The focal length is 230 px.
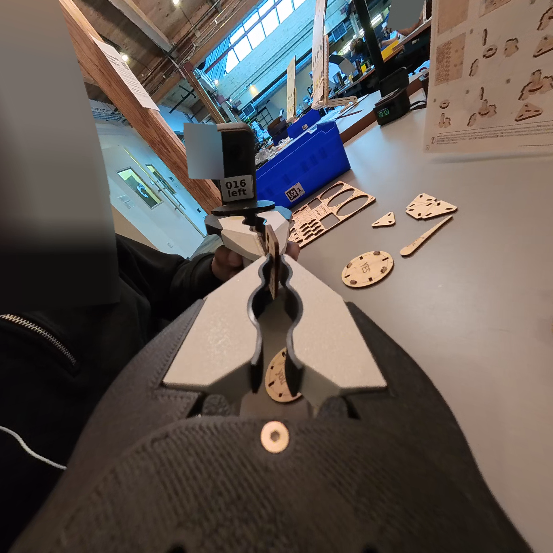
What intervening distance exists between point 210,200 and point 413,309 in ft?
6.645

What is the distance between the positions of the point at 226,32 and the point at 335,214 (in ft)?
21.579

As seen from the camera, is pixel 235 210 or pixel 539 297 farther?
pixel 235 210

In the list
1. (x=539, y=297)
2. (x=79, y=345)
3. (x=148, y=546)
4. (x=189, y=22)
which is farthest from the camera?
(x=189, y=22)

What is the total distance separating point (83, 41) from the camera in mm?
1455

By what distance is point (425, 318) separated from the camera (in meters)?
0.167

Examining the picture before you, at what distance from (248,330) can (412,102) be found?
816 millimetres

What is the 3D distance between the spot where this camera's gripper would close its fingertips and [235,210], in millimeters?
119

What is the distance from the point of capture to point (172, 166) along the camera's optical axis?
72.69 inches

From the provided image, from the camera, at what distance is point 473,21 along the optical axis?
0.229 meters

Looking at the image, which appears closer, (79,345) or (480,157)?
(79,345)

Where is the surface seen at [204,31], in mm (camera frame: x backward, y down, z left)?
(-4714, -4971, 1466)

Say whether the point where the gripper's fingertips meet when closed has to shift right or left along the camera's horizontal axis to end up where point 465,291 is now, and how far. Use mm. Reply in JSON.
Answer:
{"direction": "right", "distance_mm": 134}

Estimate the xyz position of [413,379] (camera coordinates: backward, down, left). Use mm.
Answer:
(-65, 29, -39)

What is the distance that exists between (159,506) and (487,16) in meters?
0.400

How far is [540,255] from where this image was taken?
0.153m

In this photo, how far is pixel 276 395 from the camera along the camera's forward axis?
0.191 m

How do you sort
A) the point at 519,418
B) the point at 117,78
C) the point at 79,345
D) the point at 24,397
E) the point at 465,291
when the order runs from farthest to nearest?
the point at 117,78
the point at 79,345
the point at 24,397
the point at 465,291
the point at 519,418

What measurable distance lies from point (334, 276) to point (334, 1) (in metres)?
7.251

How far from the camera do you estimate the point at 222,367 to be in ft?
0.224

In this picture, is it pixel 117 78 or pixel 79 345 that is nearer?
pixel 79 345

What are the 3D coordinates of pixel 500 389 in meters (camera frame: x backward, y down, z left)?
(-0.117, 0.057, -0.113)

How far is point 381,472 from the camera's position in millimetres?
45

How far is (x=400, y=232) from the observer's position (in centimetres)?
25.7

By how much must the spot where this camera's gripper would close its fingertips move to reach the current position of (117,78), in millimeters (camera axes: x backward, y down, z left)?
(-1386, -1299, 1054)

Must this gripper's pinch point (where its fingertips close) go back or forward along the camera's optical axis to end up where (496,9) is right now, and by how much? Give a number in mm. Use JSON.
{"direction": "forward", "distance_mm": 58}

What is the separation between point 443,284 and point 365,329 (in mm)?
138
